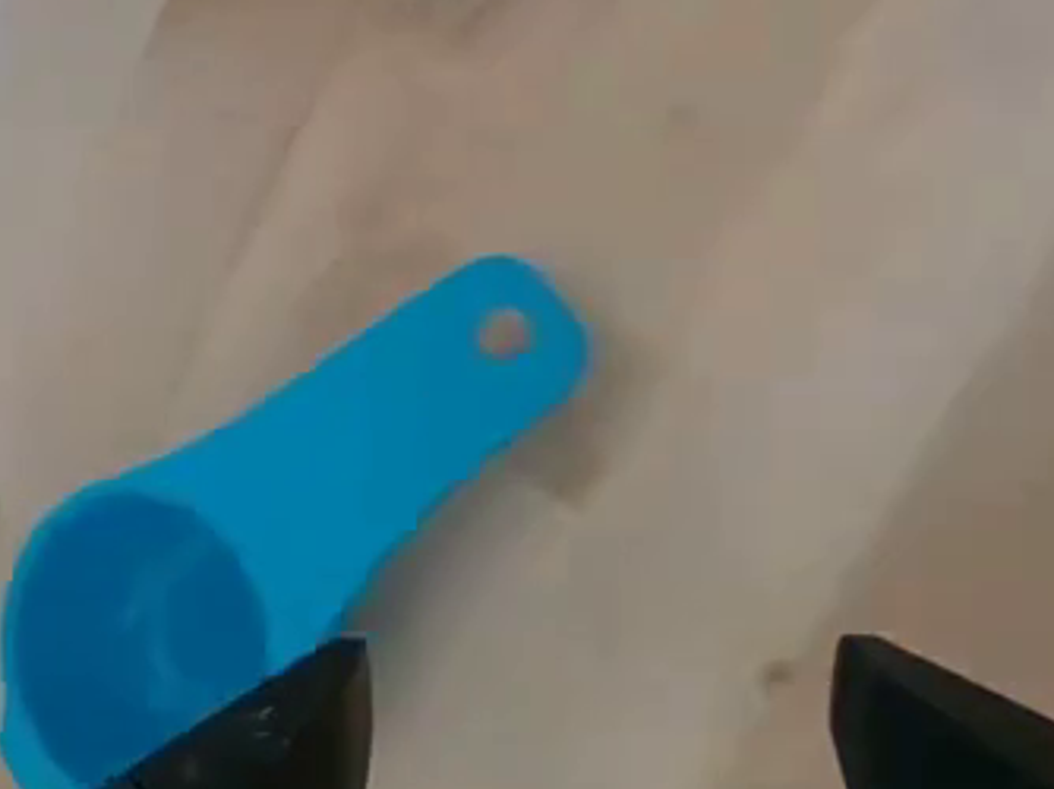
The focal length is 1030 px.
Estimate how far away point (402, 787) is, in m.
0.203
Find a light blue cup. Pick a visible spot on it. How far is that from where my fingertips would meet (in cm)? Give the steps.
Where the fingertips would meet: at (620, 680), depth ≈ 11.0 cm
Light blue cup: at (266, 525), depth ≈ 17.5 cm
Ahead = object depth − fingertip depth = 17.5 − 11.0 = 6.5 cm
Right of the fingertips ≈ -5.4 cm
Down from the fingertips ≈ -1.5 cm
Total distance = √(ahead² + right² + down²) = √(6.5² + (-5.4)² + (-1.5)²) = 8.6 cm
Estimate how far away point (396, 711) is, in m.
0.203
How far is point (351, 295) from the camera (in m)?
0.206
